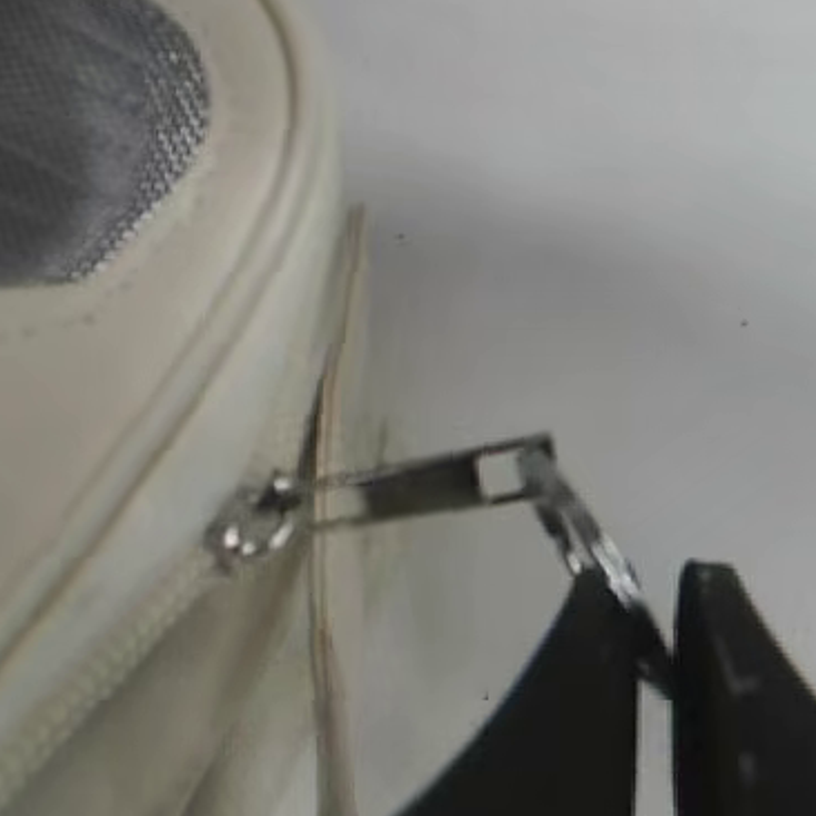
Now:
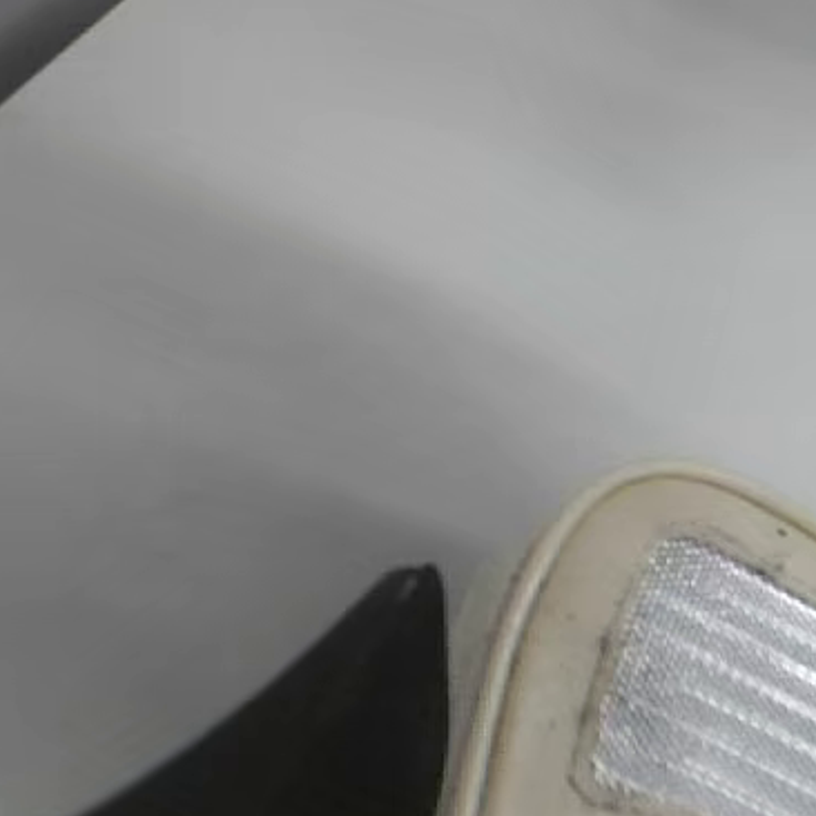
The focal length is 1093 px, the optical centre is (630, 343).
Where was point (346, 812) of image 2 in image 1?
on the gripper
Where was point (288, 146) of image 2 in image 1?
out of view
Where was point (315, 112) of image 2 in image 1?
out of view
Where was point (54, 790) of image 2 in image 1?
out of view
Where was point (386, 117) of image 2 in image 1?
out of view
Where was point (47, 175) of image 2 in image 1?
out of view
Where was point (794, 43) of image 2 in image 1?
out of view
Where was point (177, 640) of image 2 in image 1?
out of view
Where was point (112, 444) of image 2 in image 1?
out of view
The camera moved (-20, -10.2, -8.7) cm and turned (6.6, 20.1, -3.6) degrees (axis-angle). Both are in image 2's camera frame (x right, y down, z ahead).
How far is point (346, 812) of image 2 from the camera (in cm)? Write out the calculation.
Match in image 1: it moves with the camera, so can't triangulate
Depth ~ 8.6 cm
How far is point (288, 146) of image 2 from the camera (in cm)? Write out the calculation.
Match in image 1: out of view, so can't triangulate
Depth ~ 42.1 cm
